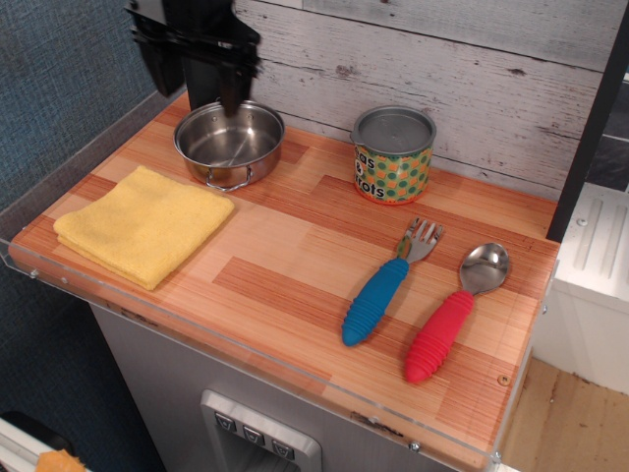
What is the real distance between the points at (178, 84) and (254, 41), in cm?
9.9
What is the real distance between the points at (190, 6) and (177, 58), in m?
0.075
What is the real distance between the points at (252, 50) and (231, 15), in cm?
3.4
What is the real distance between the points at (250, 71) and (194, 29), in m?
0.045
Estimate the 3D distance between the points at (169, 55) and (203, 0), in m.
0.073
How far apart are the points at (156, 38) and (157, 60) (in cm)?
1.5
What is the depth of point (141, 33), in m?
0.423
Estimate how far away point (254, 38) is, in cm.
39.4
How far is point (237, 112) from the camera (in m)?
0.438
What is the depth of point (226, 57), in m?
0.405
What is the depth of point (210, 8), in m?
0.398
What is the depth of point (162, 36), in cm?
42.7
